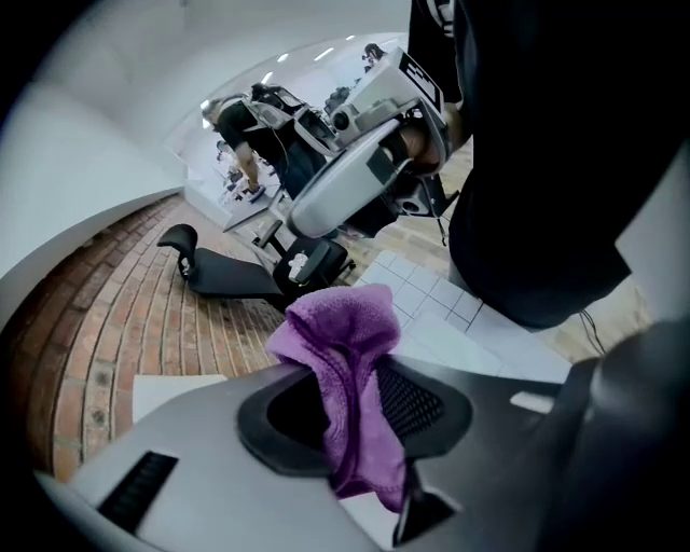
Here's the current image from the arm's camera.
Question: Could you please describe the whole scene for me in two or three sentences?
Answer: A wide-angle camera looks over a grey and black gripper holding a purple cloth in an indoor room with bright ceiling lights. Someone in dark clothing stands close by on the right with a bulky grey and white device at their hand, and another person leans over in the background. A black office chair, a brick surface and some white tiles can also be seen.

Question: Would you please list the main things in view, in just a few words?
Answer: Cloth, gripper, office chair, people, handheld devices, brick surface, white tiles.

Question: For the purple cloth at <343, 346> and point <384, 265>, which is farther from the camera? Tell me briefly.
Answer: Looks like point <384, 265>.

Question: how far away is point <260, 198> from the camera in this shot
Answer in a sentence.
Answer: The depth is 131.6 cm.

Question: Please compare point <260, 190> and point <199, 300> and say which is nearer to the camera. Answer in a sentence.
Answer: That would be point <199, 300>.

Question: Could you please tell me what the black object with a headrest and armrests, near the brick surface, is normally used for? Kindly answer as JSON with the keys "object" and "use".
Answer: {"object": "office chair", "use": "sitting on, usually at a desk"}

